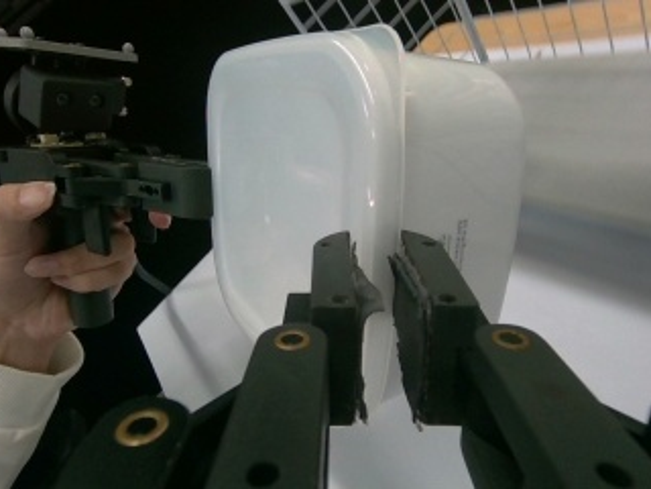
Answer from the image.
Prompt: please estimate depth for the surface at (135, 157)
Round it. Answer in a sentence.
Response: I'd estimate 23 centimetres.

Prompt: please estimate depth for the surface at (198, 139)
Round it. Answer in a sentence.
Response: I'd estimate 116 centimetres.

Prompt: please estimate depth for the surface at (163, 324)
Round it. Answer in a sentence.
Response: I'd estimate 51 centimetres.

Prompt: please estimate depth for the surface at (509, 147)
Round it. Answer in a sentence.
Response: I'd estimate 15 centimetres.

